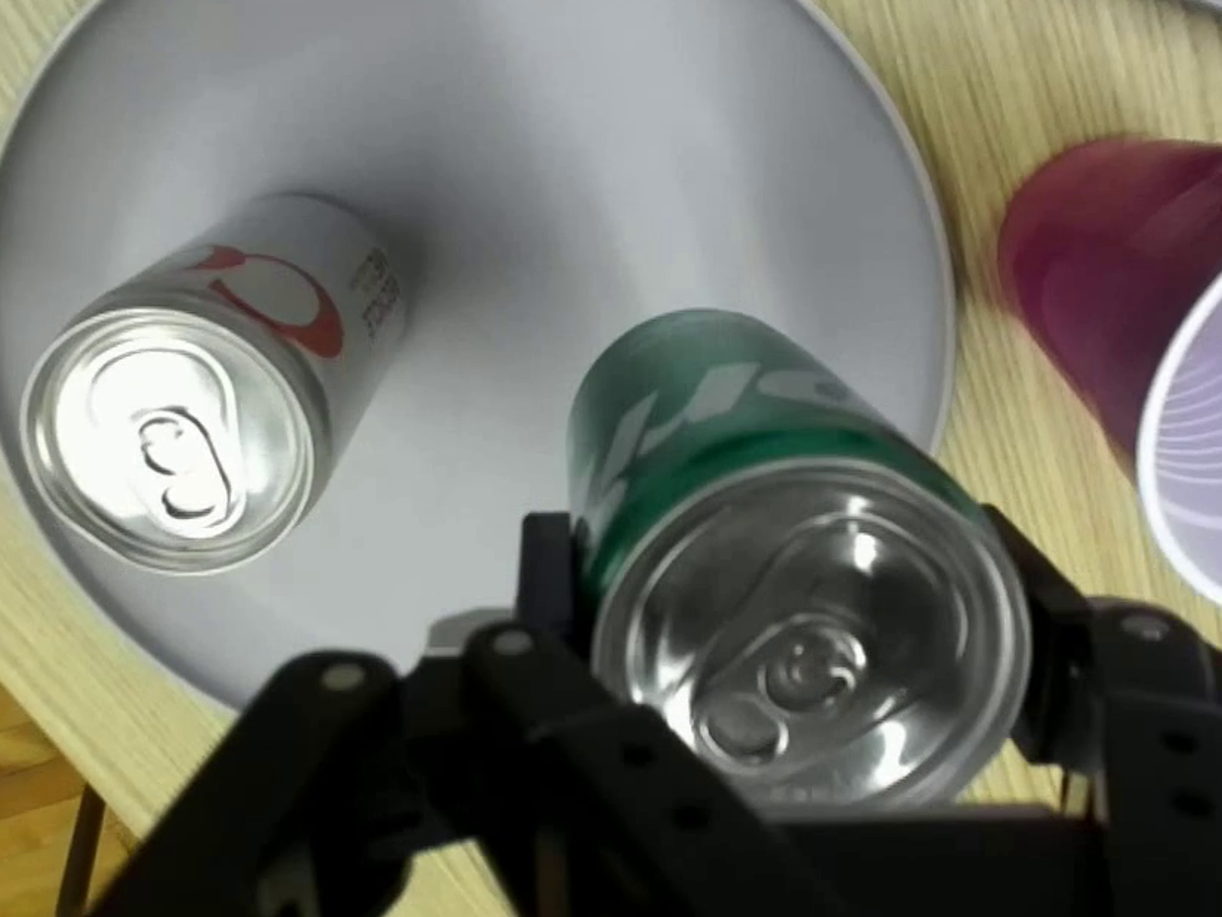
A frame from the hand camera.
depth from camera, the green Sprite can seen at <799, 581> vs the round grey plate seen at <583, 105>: closer
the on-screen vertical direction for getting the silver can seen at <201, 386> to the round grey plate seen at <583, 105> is up
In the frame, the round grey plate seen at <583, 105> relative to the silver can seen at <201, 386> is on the right.
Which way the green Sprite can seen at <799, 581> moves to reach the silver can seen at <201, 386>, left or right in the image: left.
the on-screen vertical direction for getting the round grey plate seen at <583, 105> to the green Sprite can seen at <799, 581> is down
